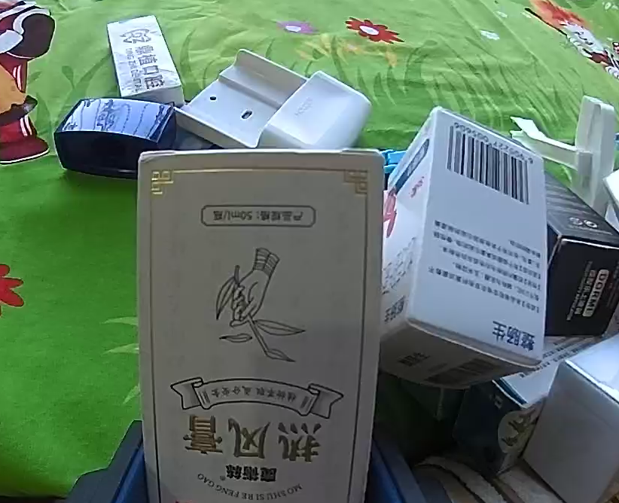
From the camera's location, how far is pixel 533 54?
363 millimetres

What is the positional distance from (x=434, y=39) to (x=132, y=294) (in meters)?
0.289

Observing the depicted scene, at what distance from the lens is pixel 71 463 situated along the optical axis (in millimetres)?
130

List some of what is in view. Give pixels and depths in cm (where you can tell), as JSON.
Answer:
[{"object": "white plastic bracket", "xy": [264, 110]}, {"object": "hand-and-sprig drawing", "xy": [256, 346], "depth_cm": 9.4}, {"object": "small black box", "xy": [584, 271], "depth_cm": 14.2}, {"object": "dark blue box", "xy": [113, 136], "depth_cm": 17.8}, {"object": "narrow white carton", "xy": [144, 57], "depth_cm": 22.0}, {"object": "plain silver-white cube", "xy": [611, 418], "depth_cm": 10.3}]

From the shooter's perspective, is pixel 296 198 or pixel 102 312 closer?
pixel 296 198

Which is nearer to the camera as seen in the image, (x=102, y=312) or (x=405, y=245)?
(x=405, y=245)

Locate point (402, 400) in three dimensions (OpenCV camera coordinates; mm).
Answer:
(35, 54, 163)

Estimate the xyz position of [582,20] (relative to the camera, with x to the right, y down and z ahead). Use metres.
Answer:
(0.371, -0.319, 0.490)

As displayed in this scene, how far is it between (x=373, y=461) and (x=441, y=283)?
0.044 meters

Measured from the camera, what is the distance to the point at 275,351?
0.094 meters

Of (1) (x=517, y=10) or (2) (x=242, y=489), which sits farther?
(1) (x=517, y=10)

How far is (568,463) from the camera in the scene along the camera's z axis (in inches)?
4.59

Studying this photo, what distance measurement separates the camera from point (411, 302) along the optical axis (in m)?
0.102

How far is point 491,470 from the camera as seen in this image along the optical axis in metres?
0.133

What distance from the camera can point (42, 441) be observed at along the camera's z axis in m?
0.128

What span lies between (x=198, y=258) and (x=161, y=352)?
0.022 metres

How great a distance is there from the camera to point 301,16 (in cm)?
30.0
